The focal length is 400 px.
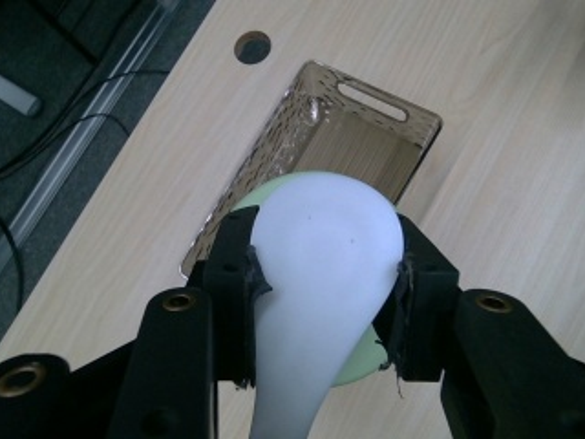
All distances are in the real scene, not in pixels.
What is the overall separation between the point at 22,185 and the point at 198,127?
3.400 feet

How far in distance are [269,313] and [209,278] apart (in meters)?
0.02

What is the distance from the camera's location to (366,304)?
8.5 cm

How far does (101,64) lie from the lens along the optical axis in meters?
1.26

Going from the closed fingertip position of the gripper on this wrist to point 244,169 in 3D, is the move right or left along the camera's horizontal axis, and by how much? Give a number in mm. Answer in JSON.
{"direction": "left", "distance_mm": 55}

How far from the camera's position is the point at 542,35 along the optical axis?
46.8 cm

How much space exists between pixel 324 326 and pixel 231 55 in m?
0.50

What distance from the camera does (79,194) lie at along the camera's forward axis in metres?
1.19

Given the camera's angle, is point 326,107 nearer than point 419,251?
No

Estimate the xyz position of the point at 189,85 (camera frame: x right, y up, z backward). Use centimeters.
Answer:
(-13.6, 17.6, -51.5)

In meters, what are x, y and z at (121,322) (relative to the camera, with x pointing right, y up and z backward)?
(-0.205, -0.124, -0.467)

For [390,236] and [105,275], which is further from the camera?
[105,275]

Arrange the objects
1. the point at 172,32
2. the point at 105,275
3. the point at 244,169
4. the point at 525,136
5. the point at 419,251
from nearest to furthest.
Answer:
the point at 419,251, the point at 244,169, the point at 525,136, the point at 105,275, the point at 172,32

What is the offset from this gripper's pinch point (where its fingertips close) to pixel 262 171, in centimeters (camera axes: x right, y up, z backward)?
(-4.0, 6.3, -34.2)

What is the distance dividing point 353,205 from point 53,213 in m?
1.33

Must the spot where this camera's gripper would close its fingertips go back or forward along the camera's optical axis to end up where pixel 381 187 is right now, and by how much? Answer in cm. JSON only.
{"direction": "forward", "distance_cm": 34.2}

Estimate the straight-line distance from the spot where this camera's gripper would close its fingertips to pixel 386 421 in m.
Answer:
0.37

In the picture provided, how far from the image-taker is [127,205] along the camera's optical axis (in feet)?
1.62

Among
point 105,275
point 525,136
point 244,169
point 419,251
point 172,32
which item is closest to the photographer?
point 419,251

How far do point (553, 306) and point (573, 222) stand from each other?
91mm

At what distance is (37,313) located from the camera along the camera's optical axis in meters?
0.48

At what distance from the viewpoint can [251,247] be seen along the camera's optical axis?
9.0 cm

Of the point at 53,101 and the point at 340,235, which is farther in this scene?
the point at 53,101

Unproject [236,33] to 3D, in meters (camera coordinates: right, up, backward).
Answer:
(-0.074, 0.245, -0.520)

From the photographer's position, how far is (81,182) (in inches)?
47.15

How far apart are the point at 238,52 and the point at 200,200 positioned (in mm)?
203

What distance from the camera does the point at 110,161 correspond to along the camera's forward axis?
119.4cm
